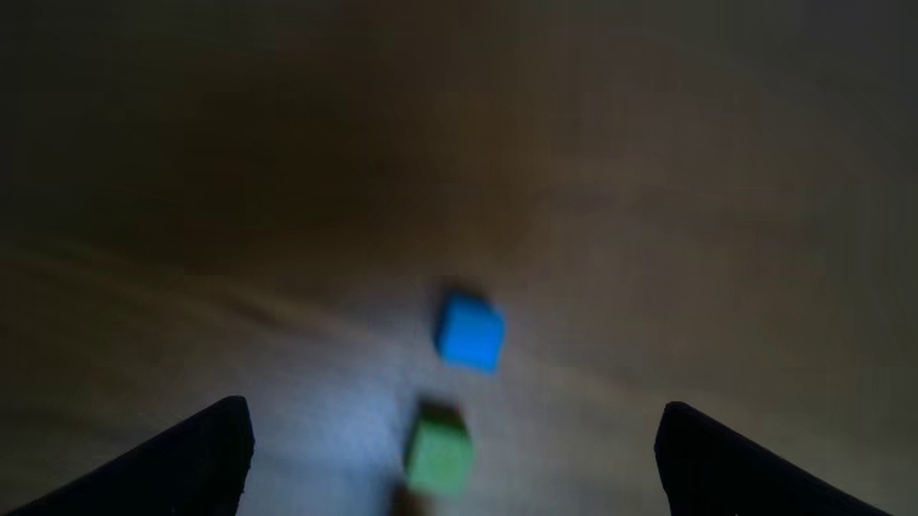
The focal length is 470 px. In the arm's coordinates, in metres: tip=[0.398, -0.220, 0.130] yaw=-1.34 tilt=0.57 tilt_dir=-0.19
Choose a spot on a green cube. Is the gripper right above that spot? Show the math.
Green cube: pixel (441, 453)
Spot straight below the gripper: (397, 343)
Error right in the picture ≈ 0.018 m
Error up in the picture ≈ -0.045 m
Picture right, in the arm's axes = (cos(yaw), sin(yaw)) = (cos(-1.34), sin(-1.34)) = (0.229, -0.973)
Picture up, in the arm's axes = (-sin(yaw), cos(yaw)) = (0.973, 0.229)
Move = error right × picture right + error up × picture up = 0.018 × (0.229, -0.973) + (-0.045) × (0.973, 0.229) = (-0.040, -0.028) m
New position = tip + move = (0.398, -0.220) + (-0.040, -0.028) = (0.358, -0.248) m
Distance to move = √((-0.040)² + (-0.028)²) = 0.049 m
Lined up (within 0.02 m)? 0.049 ≥ 0.02, so no
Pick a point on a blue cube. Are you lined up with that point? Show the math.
Blue cube: pixel (469, 337)
Spot straight below the gripper: (397, 343)
Error right in the picture ≈ 0.030 m
Error up in the picture ≈ 0.005 m
Picture right, in the arm's axes = (cos(yaw), sin(yaw)) = (cos(-1.34), sin(-1.34)) = (0.229, -0.973)
Picture up, in the arm's axes = (-sin(yaw), cos(yaw)) = (0.973, 0.229)
Move = error right × picture right + error up × picture up = 0.030 × (0.229, -0.973) + 0.005 × (0.973, 0.229) = (0.012, -0.028) m
New position = tip + move = (0.398, -0.220) + (0.012, -0.028) = (0.410, -0.248) m
Distance to move = √(0.012² + (-0.028)²) = 0.030 m
Lined up (within 0.02 m)? 0.030 ≥ 0.02, so no
